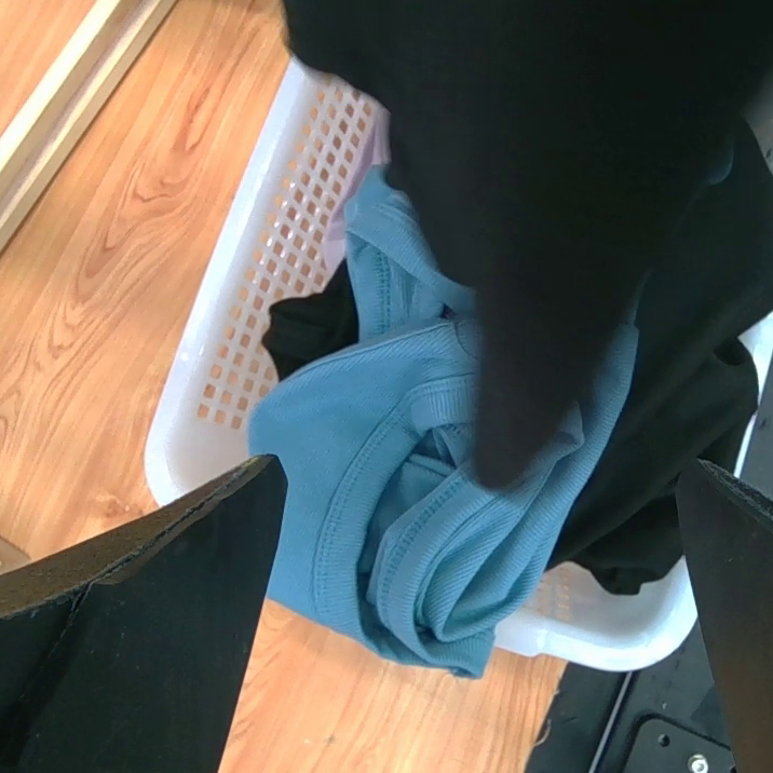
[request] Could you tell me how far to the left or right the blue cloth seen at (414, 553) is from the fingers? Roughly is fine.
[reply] Probably 1 inch to the left.
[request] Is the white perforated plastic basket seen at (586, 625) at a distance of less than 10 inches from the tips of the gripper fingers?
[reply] Yes.
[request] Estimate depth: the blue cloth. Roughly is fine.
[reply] Its depth is about 11 inches.
